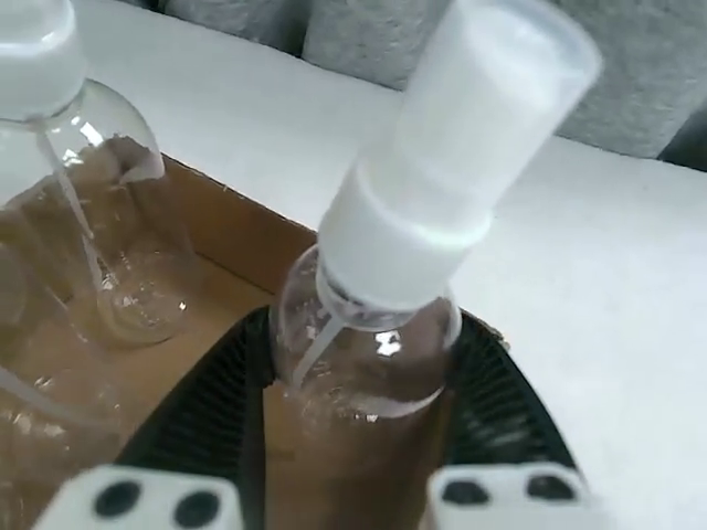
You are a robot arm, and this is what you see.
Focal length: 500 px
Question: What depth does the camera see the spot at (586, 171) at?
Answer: 24.3 centimetres.

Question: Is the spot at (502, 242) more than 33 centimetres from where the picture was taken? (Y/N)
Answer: N.

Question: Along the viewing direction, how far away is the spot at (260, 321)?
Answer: 12.4 centimetres.

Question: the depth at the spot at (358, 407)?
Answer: 11.9 centimetres.

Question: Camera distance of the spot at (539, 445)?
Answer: 8.6 centimetres.

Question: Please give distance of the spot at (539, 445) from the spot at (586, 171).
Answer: 19.1 centimetres.

